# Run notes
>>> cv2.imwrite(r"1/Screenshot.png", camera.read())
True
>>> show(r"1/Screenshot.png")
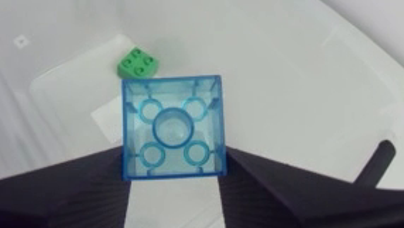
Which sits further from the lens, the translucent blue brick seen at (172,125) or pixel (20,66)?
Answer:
Pixel (20,66).
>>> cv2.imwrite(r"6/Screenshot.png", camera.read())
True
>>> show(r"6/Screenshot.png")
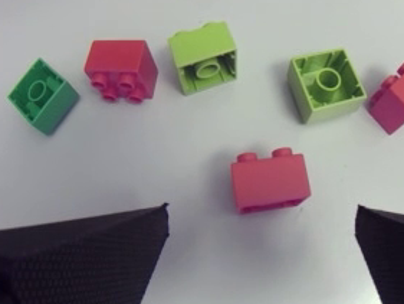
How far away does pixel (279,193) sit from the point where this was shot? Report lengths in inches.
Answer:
5.2 inches.
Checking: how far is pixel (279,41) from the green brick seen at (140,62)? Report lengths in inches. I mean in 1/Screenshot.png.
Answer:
6.4 inches.
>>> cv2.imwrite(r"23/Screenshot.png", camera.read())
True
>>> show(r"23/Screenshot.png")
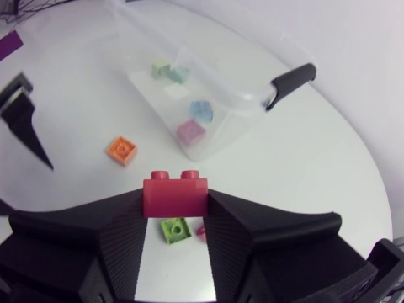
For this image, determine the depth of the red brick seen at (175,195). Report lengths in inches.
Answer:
3.7 inches.
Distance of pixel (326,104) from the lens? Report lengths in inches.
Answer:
18.8 inches.
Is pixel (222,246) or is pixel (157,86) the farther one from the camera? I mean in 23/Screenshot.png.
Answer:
Pixel (157,86).
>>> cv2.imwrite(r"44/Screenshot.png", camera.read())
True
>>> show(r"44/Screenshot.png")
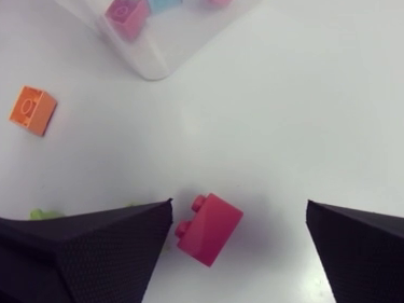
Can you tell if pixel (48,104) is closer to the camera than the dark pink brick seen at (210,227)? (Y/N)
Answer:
N.
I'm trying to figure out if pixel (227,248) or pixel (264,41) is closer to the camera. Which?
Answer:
Pixel (227,248).
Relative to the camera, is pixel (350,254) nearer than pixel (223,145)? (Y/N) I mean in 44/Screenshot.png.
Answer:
Y.
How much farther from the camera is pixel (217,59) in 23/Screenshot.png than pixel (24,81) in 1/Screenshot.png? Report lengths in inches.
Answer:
5.1 inches.
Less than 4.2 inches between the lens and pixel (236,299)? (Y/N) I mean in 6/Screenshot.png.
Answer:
N.
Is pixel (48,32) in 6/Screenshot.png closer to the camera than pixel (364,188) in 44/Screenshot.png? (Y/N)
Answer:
N.
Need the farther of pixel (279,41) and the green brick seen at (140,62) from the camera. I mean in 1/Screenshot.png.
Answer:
The green brick seen at (140,62).
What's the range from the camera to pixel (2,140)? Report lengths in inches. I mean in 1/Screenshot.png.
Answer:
10.9 inches.
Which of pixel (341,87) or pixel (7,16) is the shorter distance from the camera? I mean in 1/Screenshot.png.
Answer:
Pixel (341,87).
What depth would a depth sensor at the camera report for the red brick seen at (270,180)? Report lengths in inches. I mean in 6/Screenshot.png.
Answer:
5.2 inches.
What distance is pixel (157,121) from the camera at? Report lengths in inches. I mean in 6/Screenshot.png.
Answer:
7.1 inches.
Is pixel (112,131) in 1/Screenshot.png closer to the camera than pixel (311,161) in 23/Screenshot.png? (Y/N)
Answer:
Y.
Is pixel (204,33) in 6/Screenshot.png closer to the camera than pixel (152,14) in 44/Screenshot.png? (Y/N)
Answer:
Y.
